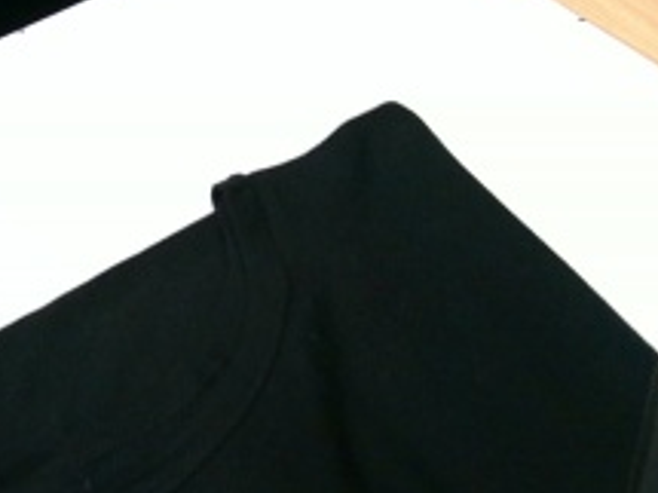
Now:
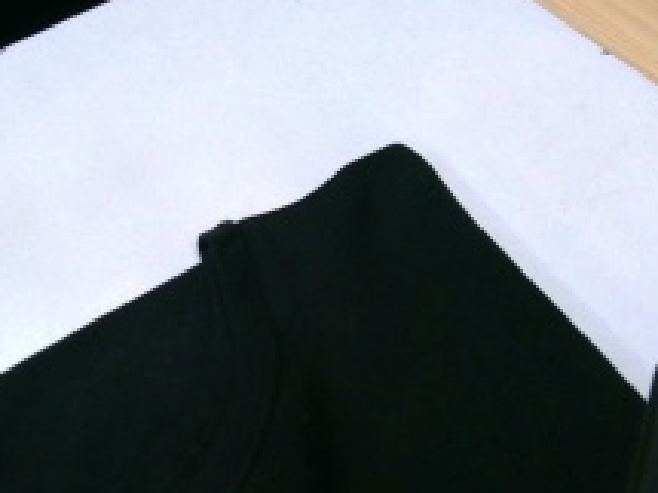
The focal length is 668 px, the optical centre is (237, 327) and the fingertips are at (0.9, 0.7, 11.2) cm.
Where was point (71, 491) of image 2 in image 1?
[102, 409]
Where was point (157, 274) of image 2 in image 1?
[174, 222]
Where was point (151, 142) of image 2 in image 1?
[166, 105]
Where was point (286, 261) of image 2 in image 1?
[292, 208]
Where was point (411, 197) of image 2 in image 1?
[406, 150]
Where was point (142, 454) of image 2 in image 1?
[165, 376]
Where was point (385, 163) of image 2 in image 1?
[381, 119]
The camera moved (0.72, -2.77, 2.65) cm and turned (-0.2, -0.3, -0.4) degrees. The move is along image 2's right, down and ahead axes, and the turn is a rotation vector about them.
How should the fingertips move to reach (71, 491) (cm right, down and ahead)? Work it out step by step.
Same point in image 1: (102, 409)
Lens distortion: small
Without the rotation = (102, 409) rotated by (0.2, 0.3, 0.4) degrees = (105, 406)
Disparity in y = 406 − 491 = -85 px
Pixels from centre = 406 − 327 = 79 px
Depth = (focal length × move down − pixels from centre × move ahead) / disparity = (668 × (-2.77) − 79 × 2.65) / (-85) = (-1850.36 − 209.35) / (-85) = -2059.71 / (-85) = 24.2 cm
Right of the camera = (x − centre x) × depth / focal length = (71 − 237) × 24.2 / 668 = -6.0 cm
Down from the camera = (y − centre y) × depth / focal length = (491 − 327) × 24.2 / 668 = 5.9 cm
Offset = (right, down, depth) − fingertips = (-6.0, 5.9, 24.2) − (0.9, 0.7, 11.2) = (-6.9, 5.2, 13.0) cm
Is that point where the fingertips would close? no
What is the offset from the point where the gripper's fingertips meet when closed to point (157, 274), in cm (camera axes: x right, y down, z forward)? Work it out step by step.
Same point in image 1: (174, 222)
Lens distortion: small
Without the rotation = (174, 222) rotated by (0.2, 0.3, 0.4) degrees = (178, 219)
Disparity in y = 219 − 274 = -55 px
Pixels from centre = 219 − 327 = -108 px
Depth = (focal length × move down − pixels from centre × move ahead) / disparity = (668 × (-2.77) − (-108) × 2.65) / (-55) = (-1850.36 − (-286.2)) / (-55) = -1564.16 / (-55) = 28.4 cm
Right of the camera = (x − centre x) × depth / focal length = (157 − 237) × 28.4 / 668 = -3.4 cm
Down from the camera = (y − centre y) × depth / focal length = (274 − 327) × 28.4 / 668 = -2.3 cm
Offset = (right, down, depth) − fingertips = (-3.4, -2.3, 28.4) − (0.9, 0.7, 11.2) = (-4.3, -3.0, 17.2) cm
Is that point where the fingertips would close? no
